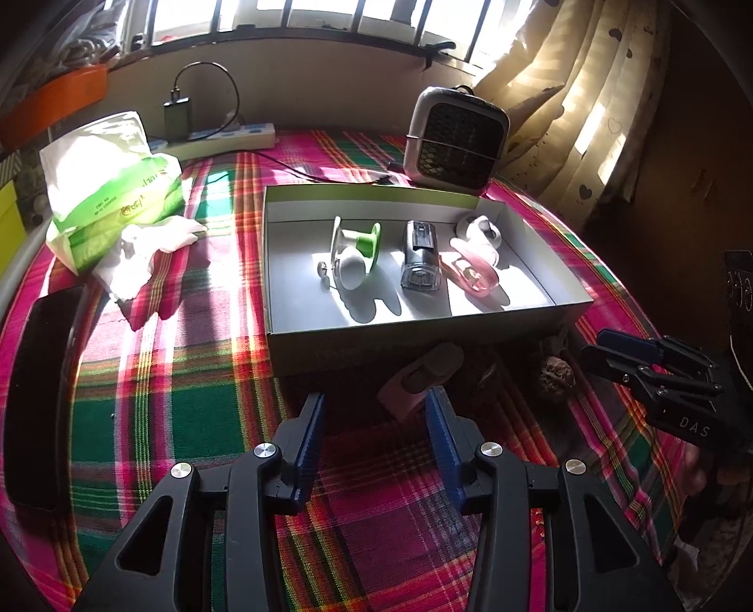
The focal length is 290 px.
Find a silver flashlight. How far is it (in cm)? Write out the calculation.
Position in the image: (420, 261)
Edges: (404, 254), (438, 258)
Size in pixels = sqrt((438 - 404)**2 + (258 - 254)**2) = 34 px
Actual size ~ 2.3 cm
Depth = focal length * actual size / size in pixels = 290 * 2.3 / 34 = 19.6 cm
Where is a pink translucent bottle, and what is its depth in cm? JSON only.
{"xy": [473, 276], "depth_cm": 20.1}
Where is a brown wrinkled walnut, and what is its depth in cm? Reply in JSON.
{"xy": [556, 379], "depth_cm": 14.7}
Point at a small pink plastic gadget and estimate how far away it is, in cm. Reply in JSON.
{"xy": [419, 379], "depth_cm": 13.3}
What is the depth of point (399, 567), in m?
0.090
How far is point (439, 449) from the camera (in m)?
0.090
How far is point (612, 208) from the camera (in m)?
0.706
